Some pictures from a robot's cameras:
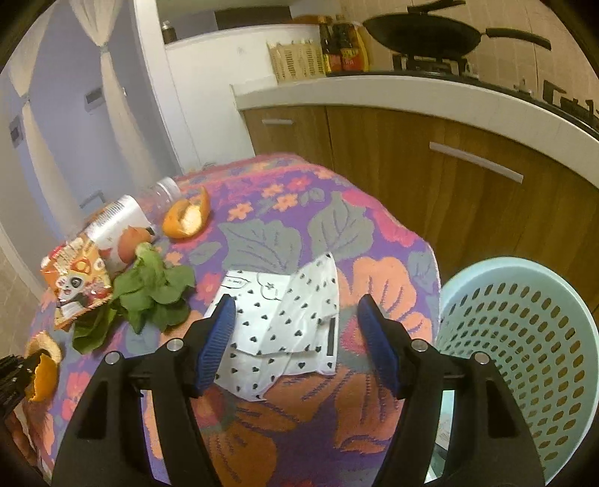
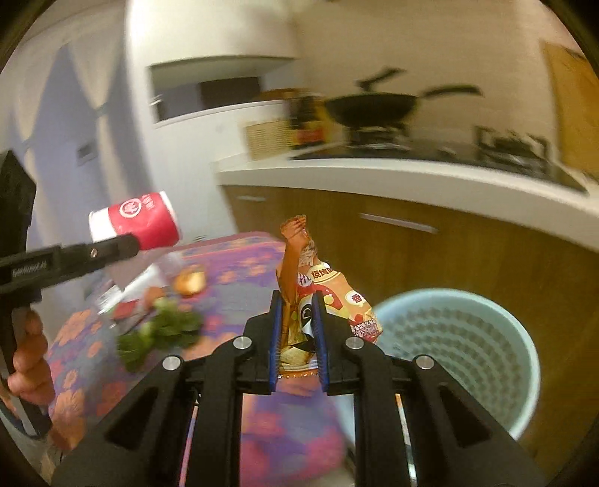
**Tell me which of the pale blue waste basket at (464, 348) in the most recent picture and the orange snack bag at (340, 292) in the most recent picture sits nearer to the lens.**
That would be the orange snack bag.

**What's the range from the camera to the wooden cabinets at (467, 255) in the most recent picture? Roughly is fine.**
31 centimetres.

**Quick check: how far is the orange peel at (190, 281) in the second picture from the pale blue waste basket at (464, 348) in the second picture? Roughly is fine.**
Best guess: 46 centimetres.

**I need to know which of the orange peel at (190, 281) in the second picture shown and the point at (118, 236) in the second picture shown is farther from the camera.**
I'd go with the orange peel at (190, 281) in the second picture shown.

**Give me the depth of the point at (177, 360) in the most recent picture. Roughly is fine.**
It's roughly 6 centimetres from the lens.

